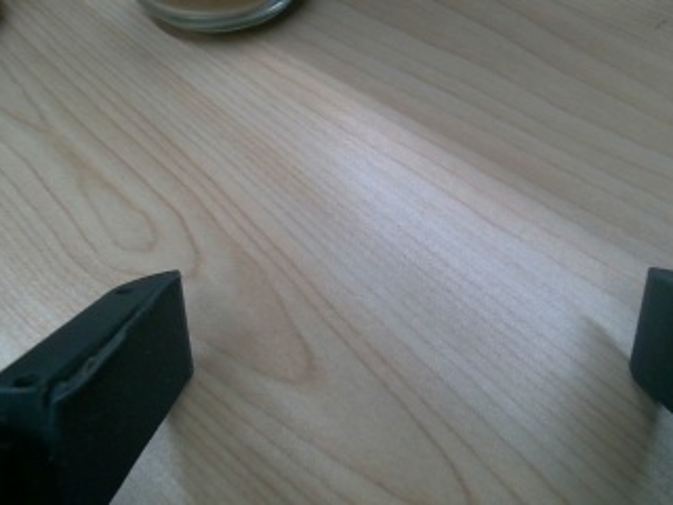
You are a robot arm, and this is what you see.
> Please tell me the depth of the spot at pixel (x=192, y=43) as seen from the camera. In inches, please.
Roughly 3.5 in
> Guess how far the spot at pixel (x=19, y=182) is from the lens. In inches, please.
Roughly 3.0 in
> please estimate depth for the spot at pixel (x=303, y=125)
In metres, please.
Roughly 0.078 m
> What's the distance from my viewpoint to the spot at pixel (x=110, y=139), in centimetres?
Roughly 8.0 cm
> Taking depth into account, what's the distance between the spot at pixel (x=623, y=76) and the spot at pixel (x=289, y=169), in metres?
Roughly 0.062 m
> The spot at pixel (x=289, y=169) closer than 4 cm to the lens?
No
